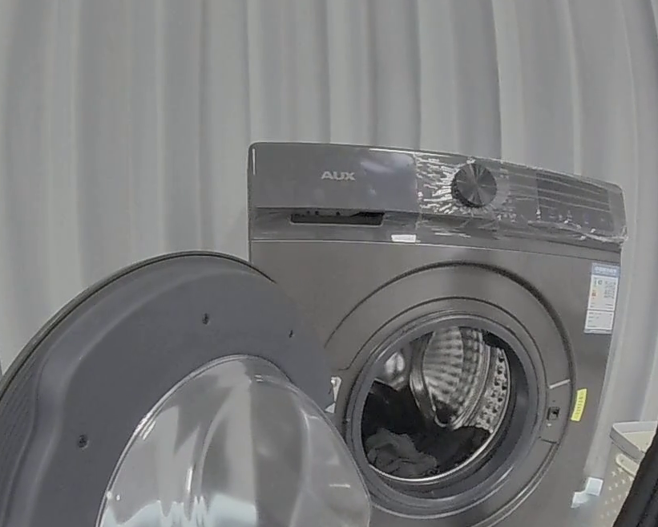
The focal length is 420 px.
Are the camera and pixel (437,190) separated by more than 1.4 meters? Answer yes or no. No
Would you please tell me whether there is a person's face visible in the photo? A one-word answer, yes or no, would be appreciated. No
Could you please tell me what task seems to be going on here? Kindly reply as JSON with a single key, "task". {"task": "loading or unloading laundry at a washing machine"}
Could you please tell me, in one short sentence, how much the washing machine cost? I'm sorry, but I can't tell its price from the photo.
